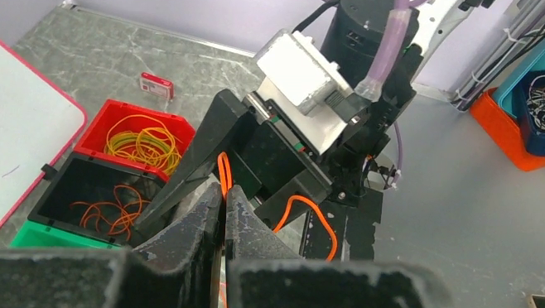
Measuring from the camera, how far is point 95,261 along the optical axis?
33 millimetres

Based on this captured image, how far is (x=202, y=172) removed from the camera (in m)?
0.249

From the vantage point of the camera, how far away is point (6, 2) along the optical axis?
27.15 inches

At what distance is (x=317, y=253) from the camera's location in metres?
0.599

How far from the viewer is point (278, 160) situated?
0.233m

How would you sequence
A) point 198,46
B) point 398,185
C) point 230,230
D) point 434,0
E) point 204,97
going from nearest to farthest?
point 230,230, point 434,0, point 398,185, point 204,97, point 198,46

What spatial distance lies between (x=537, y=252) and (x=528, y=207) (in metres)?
0.093

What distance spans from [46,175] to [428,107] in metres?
0.787

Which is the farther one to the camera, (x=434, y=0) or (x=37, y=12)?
(x=37, y=12)

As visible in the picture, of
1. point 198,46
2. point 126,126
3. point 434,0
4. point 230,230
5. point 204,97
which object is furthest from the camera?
point 198,46

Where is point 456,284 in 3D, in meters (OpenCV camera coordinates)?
(0.296, 0.210, 0.604)

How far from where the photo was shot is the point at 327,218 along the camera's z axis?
63.1 cm

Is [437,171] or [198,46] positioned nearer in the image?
[437,171]

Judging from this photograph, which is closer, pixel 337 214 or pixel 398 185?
pixel 337 214

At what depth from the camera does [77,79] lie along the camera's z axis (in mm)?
711

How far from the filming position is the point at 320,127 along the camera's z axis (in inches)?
8.84

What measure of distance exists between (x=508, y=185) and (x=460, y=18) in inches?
16.56

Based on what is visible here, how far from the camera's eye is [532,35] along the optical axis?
2.338 ft

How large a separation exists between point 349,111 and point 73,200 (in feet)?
1.649

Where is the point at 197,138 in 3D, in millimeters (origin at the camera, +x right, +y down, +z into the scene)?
(-51, -10, 238)

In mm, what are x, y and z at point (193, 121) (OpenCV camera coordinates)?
(-158, -65, 701)

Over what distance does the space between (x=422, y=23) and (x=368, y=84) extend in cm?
20.8

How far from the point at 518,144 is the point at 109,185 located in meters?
0.787
